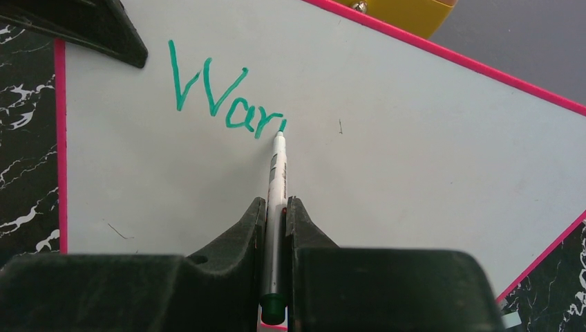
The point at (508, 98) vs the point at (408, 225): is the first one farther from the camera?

no

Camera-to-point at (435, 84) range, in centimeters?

20.0 centimetres

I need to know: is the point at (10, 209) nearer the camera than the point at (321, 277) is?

no

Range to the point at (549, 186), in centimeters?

24.2 centimetres

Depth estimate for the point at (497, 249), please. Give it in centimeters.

27.1 centimetres

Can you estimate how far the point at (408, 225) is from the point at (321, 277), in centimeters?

24.3 centimetres

